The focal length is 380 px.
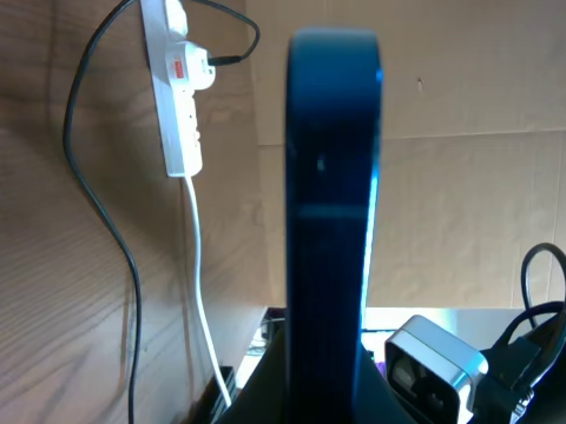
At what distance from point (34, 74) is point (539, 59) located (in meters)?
0.85

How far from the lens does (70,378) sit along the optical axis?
31.9cm

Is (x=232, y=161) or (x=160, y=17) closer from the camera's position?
(x=160, y=17)

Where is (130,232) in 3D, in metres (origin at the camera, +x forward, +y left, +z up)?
(0.403, 0.153, -0.021)

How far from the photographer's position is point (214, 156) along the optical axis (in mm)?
634

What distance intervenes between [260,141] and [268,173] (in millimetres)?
78

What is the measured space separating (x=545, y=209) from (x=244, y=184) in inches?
25.82

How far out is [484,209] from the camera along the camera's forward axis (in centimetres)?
81.7

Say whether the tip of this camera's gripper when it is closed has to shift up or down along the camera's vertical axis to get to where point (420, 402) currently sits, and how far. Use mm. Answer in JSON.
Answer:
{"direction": "down", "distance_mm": 61}

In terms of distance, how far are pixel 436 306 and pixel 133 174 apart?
0.76m

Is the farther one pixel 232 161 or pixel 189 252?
pixel 232 161

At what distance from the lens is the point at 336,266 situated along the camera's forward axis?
0.05m

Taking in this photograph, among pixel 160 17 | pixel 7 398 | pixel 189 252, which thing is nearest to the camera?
pixel 7 398

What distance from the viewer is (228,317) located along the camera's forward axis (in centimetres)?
67.9

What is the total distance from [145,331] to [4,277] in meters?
0.18

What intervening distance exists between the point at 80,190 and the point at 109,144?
0.06 metres

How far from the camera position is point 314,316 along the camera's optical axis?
0.06m

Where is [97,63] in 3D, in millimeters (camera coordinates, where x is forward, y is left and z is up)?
(359, 166, 134)

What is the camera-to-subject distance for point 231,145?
2.373 feet

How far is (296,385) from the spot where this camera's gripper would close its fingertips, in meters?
0.04

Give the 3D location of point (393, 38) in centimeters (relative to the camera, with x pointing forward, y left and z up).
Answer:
(78.1, -23.1, 36.4)

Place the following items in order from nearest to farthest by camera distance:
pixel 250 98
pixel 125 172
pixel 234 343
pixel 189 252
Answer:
pixel 125 172, pixel 189 252, pixel 234 343, pixel 250 98

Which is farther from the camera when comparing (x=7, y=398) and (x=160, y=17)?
(x=160, y=17)

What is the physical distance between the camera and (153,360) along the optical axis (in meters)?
0.44

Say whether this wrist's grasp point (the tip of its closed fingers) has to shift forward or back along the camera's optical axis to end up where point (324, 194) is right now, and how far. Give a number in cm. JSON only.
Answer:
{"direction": "back", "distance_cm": 4.5}

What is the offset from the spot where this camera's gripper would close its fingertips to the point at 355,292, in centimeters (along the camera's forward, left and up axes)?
(-4.0, -0.2, 2.2)

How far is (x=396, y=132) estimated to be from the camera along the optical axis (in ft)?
2.70
